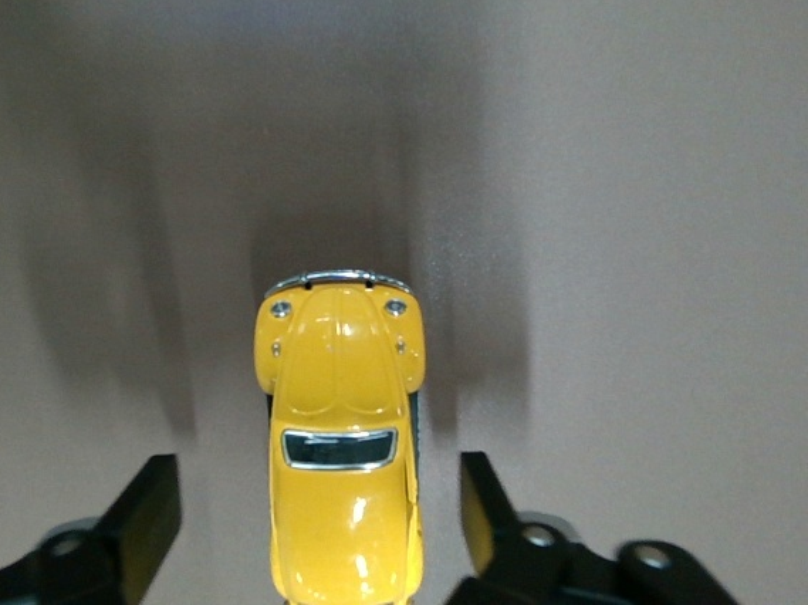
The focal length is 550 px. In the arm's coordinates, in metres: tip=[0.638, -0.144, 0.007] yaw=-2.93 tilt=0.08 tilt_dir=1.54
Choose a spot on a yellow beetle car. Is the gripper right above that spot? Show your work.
Yellow beetle car: pixel (342, 450)
Going straight down, the gripper lands at: (320, 466)
Gap right in the image ≈ 0.009 m
Gap up in the image ≈ 0.026 m
Image right, in the arm's axes = (cos(yaw), sin(yaw)) = (cos(-2.93), sin(-2.93)) = (-0.978, -0.210)
Image up, in the arm's axes = (-sin(yaw), cos(yaw)) = (0.210, -0.978)
Move = gap right × image right + gap up × image up = 0.009 × (-0.978, -0.210) + 0.026 × (0.210, -0.978) = (-0.003, -0.027) m
Goal = tip + move = (0.638, -0.144) + (-0.003, -0.027) = (0.635, -0.171) m
Length of the move = √((-0.003)² + (-0.027)²) = 0.027 m
Lined up (within 0.02 m)? 0.027 ≥ 0.02, so no
